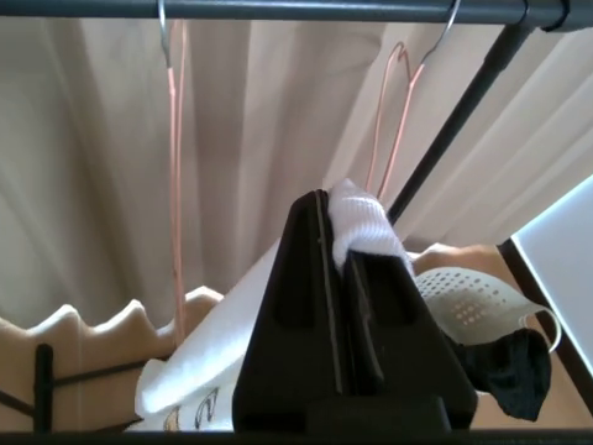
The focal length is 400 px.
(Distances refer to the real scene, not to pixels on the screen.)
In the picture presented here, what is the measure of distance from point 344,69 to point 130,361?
1064mm

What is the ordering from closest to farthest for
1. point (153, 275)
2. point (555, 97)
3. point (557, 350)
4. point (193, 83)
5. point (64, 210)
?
point (193, 83), point (64, 210), point (555, 97), point (153, 275), point (557, 350)

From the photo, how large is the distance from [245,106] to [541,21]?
0.446 meters

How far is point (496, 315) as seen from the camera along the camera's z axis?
133.0 cm

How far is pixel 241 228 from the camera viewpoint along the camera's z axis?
101.1 cm

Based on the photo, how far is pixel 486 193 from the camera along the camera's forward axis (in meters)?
1.277

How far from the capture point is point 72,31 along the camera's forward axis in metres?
0.499

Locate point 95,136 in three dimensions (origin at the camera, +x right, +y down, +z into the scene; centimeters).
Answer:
(-33.4, -14.3, 67.0)

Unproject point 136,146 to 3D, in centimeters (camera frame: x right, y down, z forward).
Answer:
(-28.3, -13.5, 71.5)

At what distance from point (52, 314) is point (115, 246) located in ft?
1.418

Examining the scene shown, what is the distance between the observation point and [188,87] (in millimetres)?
697

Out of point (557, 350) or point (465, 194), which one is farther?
point (557, 350)

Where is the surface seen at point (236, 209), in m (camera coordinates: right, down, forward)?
(-0.139, -0.030, 0.938)

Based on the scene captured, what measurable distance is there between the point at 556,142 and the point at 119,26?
1.121 meters

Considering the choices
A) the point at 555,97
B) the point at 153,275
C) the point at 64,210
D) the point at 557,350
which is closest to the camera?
the point at 64,210

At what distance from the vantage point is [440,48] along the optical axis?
723 millimetres

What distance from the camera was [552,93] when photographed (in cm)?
90.0

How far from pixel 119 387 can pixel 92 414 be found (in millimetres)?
95

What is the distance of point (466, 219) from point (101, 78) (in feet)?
4.092

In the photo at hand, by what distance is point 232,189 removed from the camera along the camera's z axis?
0.879 m

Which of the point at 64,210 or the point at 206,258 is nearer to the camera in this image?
the point at 64,210

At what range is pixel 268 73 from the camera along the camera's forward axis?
0.660 metres
